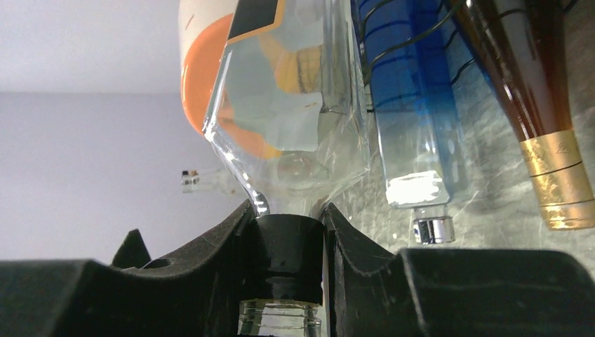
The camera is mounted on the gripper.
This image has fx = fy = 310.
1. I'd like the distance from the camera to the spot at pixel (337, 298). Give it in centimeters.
about 8.7 centimeters
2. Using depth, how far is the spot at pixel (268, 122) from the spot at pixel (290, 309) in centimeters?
about 6.5 centimeters
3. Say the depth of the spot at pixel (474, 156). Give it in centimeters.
about 29.5 centimeters
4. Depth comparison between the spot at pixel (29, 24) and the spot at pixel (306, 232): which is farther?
the spot at pixel (29, 24)
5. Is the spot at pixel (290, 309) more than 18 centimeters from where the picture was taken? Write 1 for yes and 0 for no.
0
